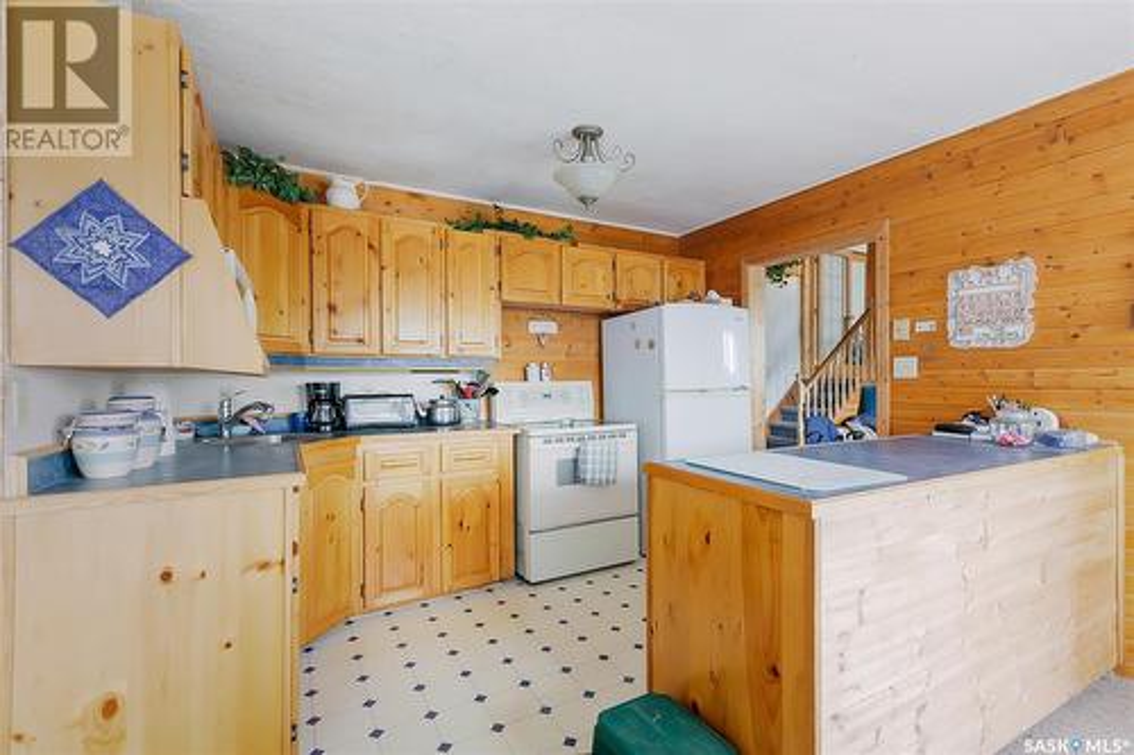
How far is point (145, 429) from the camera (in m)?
1.613
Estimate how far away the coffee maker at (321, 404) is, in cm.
295.9
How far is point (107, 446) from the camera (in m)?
1.366
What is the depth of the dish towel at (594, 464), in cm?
317.6
